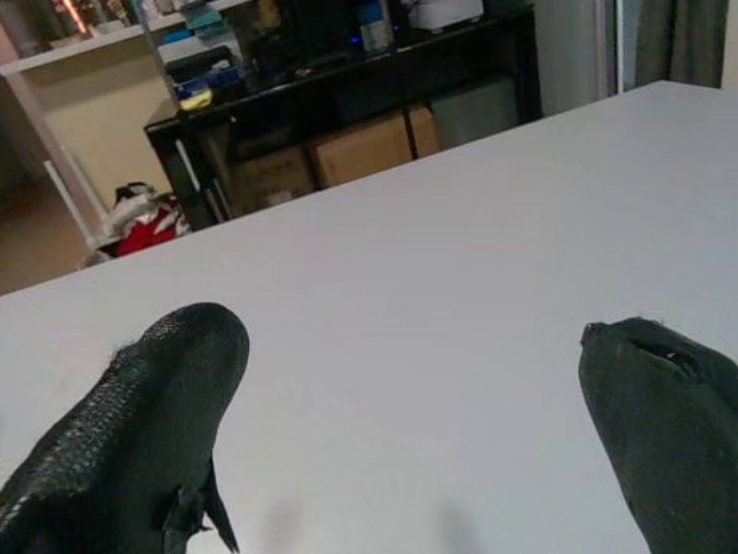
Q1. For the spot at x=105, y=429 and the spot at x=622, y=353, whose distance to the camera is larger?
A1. Comparing the spot at x=105, y=429 with the spot at x=622, y=353, the object at greater depth is the spot at x=622, y=353.

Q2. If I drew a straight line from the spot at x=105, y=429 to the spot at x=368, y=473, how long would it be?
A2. The real-world distance between the spot at x=105, y=429 and the spot at x=368, y=473 is approximately 24.4 cm.

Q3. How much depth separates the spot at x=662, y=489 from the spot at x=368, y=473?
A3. Depth-wise, the spot at x=368, y=473 exceeds the spot at x=662, y=489 by 21.2 cm.

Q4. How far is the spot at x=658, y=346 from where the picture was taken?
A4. From where the picture was taken, the spot at x=658, y=346 is about 8.2 cm away.

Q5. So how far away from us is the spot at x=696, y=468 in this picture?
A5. Along the camera's viewing axis, the spot at x=696, y=468 is 7.0 cm out.

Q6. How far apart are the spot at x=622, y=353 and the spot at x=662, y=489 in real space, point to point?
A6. The estimated distance from the spot at x=662, y=489 to the spot at x=622, y=353 is 2.1 cm.

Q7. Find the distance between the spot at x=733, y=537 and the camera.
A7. Along the camera's viewing axis, the spot at x=733, y=537 is 6.4 cm out.

